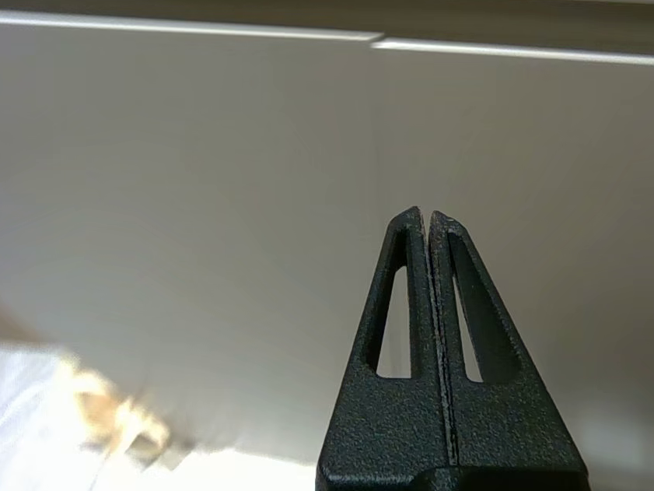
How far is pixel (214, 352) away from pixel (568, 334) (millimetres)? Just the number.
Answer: 407
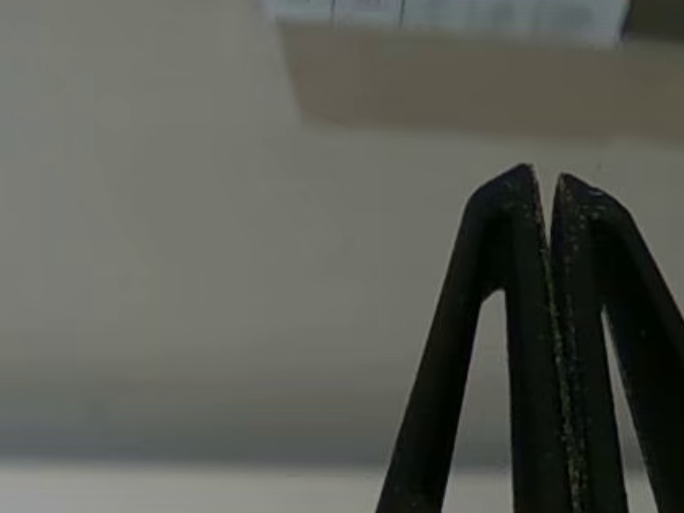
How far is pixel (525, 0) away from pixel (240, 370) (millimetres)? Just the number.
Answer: 180
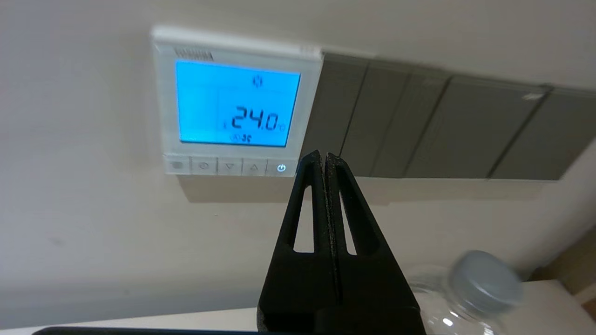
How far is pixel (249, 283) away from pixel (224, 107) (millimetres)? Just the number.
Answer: 221
